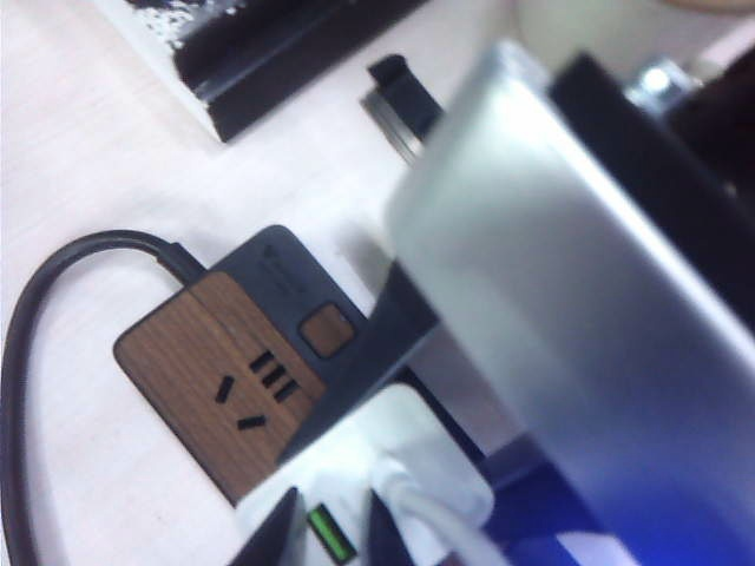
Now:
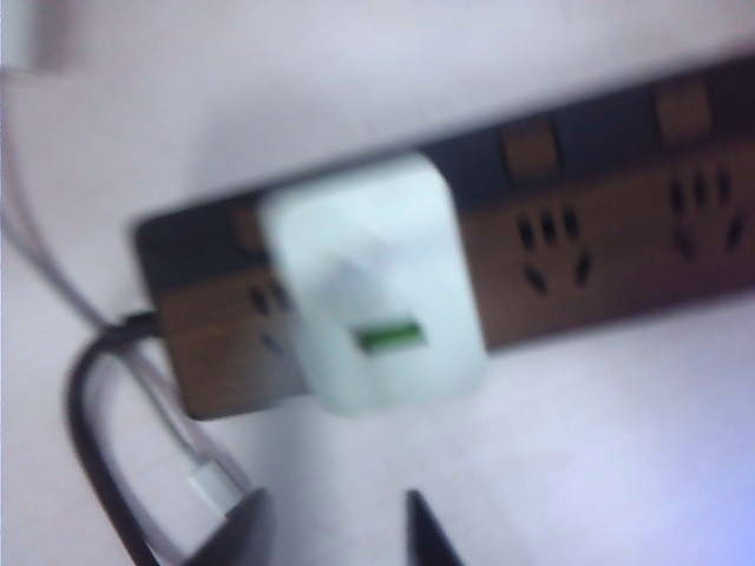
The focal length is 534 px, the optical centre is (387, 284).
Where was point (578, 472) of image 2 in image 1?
out of view
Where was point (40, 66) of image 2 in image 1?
out of view
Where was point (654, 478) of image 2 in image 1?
out of view
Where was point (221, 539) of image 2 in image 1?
on the gripper
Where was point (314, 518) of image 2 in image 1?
out of view
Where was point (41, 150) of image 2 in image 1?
out of view
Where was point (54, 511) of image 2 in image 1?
out of view
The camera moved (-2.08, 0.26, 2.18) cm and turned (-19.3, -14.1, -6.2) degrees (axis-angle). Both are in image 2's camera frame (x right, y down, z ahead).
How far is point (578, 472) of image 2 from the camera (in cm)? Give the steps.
Match in image 1: out of view, so can't triangulate
Depth by eye ≈ 20.2 cm
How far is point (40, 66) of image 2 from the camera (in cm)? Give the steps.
Match in image 1: out of view, so can't triangulate
Depth by eye ≈ 19.3 cm
